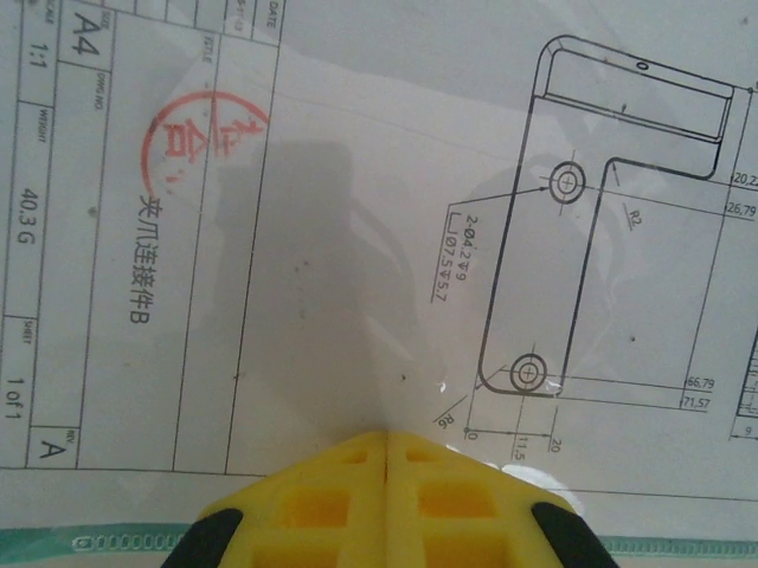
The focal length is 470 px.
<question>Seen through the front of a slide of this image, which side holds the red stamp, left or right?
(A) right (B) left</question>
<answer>B</answer>
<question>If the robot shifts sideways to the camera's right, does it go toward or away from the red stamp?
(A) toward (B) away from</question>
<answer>B</answer>
